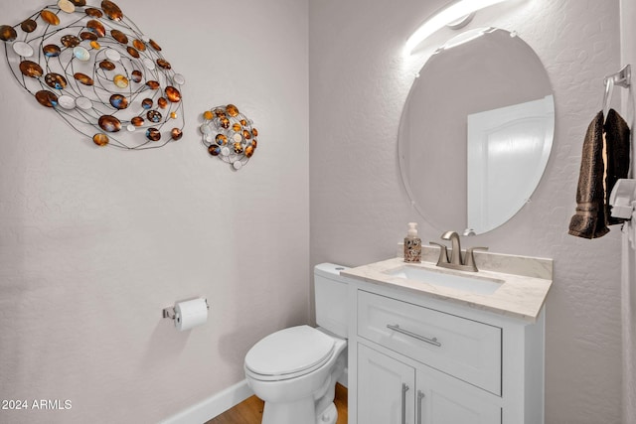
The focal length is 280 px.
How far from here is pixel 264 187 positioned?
1.76m

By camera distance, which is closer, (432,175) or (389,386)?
(389,386)

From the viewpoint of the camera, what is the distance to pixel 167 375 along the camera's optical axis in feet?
4.57

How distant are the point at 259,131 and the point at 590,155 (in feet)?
4.98

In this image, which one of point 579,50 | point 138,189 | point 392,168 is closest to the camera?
point 579,50

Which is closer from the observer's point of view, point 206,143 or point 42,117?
point 42,117

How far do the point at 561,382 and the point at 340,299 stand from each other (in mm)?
959

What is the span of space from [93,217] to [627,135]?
1785 millimetres

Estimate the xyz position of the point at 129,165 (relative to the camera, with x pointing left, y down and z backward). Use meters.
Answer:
(0.86, -0.21, -1.26)

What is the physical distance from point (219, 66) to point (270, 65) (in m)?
0.37

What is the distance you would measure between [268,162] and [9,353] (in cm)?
140

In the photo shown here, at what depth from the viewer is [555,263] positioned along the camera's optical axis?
1.03m

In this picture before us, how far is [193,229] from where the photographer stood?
4.81 ft

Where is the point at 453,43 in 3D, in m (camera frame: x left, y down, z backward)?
(-0.63, -0.78, -1.27)

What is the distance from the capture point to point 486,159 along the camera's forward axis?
1192 millimetres

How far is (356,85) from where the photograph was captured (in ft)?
5.53

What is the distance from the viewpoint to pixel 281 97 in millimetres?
1847

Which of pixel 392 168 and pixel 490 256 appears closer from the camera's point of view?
pixel 490 256

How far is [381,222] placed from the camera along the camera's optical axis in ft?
5.17

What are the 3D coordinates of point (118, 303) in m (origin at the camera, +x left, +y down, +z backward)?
(0.90, 0.41, -1.25)

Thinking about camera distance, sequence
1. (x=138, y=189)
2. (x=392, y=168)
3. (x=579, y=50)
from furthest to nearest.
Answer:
1. (x=392, y=168)
2. (x=138, y=189)
3. (x=579, y=50)

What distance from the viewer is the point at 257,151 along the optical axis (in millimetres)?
1720

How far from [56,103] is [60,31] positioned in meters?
0.29
